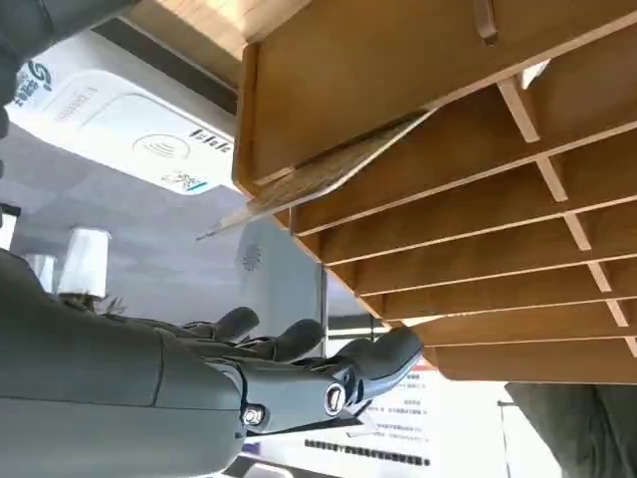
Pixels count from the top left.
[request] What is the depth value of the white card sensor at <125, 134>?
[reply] 20.5 cm
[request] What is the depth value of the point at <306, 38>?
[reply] 16.6 cm
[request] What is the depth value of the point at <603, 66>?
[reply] 11.5 cm
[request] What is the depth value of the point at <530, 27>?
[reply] 10.5 cm
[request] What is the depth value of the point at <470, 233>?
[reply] 15.3 cm
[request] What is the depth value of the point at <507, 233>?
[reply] 16.8 cm
